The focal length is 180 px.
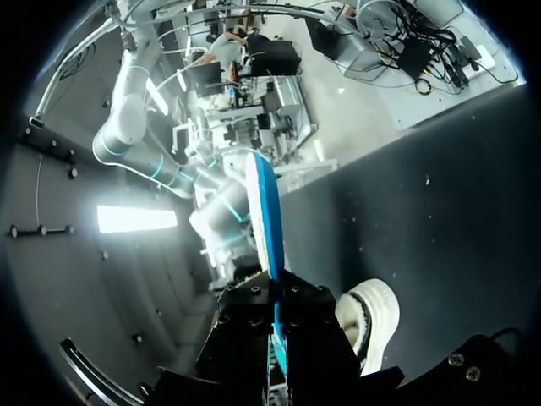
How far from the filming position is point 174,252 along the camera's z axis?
161.07 inches

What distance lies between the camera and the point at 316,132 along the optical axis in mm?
1689

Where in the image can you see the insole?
[265, 211]

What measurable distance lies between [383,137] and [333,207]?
2.962ft

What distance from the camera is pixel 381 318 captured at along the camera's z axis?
5.71 inches

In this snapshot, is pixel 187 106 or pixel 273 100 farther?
pixel 187 106

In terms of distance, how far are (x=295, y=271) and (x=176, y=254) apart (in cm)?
455.7

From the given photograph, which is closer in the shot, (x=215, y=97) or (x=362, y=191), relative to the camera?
(x=362, y=191)

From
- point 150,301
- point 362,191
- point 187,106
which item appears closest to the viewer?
point 362,191

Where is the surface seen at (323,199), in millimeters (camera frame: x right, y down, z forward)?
(84, -18, 312)

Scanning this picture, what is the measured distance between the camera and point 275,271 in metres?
0.098

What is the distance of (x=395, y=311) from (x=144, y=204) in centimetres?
392.9

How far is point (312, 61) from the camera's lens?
1269 mm

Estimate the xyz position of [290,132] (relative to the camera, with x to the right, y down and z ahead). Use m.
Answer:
(0.189, -1.023, 2.229)

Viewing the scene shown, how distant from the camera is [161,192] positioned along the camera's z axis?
3.758m

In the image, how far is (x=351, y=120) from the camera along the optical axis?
1110mm

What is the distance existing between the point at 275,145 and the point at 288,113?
1.388 meters

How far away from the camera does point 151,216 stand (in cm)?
221.9
